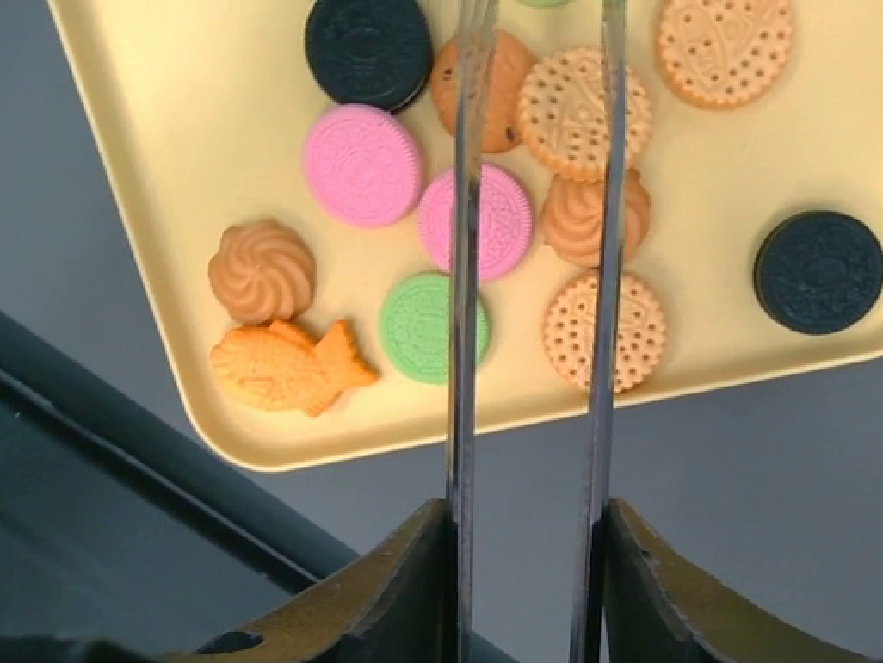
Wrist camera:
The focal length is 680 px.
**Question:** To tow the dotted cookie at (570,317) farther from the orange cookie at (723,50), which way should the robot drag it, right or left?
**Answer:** Left.

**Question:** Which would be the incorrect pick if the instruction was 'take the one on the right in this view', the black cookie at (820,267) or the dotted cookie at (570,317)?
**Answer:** The dotted cookie.

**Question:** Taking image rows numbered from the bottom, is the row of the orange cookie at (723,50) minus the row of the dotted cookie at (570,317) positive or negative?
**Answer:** Positive.

